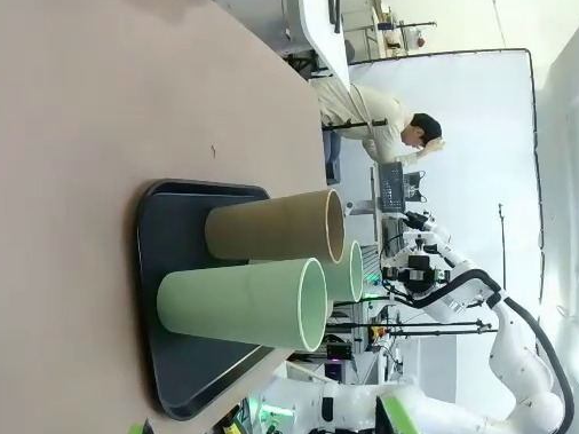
Give an estimate of the overall length of the pale green cup seen at [270, 304].
A. 8.8 centimeters
B. 17.1 centimeters
B.

Ignore everything else; how wide is the pale green cup seen at [270, 304]?
A. 4.0 centimeters
B. 7.0 centimeters
B.

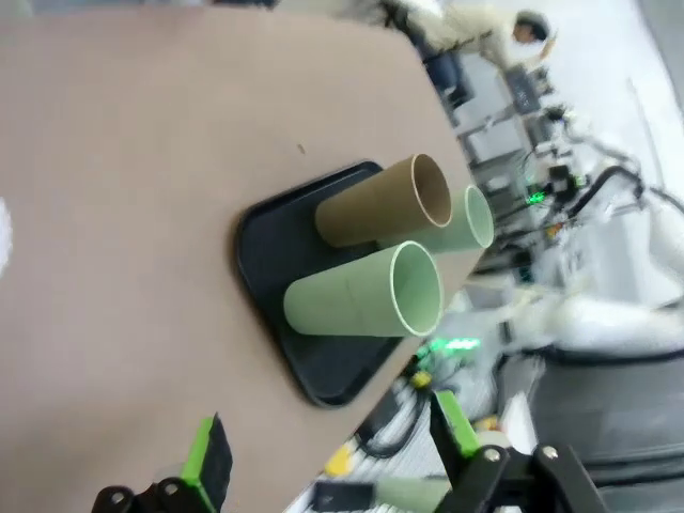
Give an estimate of the overall length of the brown cup seen at [402, 200].
A. 23.7 centimeters
B. 10.9 centimeters
C. 34.9 centimeters
D. 16.1 centimeters
D.

Ignore everything else; how wide is the brown cup seen at [402, 200]?
A. 12.8 centimeters
B. 7.2 centimeters
B.

